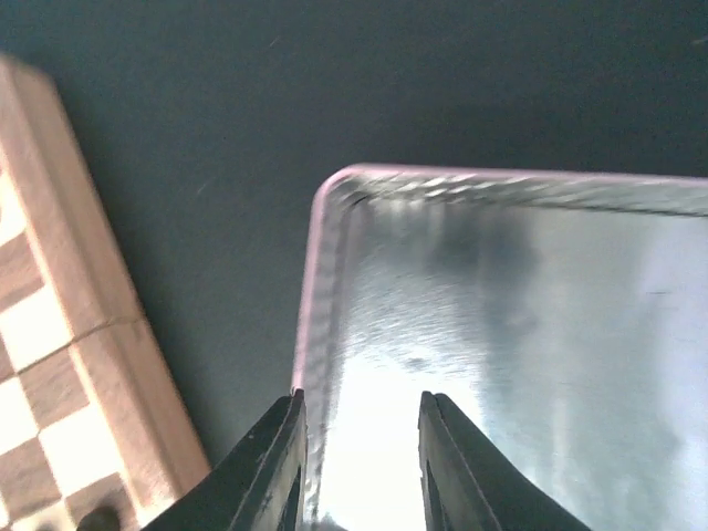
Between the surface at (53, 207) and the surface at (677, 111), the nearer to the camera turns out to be the surface at (677, 111).
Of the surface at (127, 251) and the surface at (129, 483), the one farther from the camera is the surface at (127, 251).
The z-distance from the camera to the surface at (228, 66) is 20.6 centimetres.
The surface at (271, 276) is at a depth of 19.6 centimetres.
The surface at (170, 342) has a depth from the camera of 20.5 centimetres.
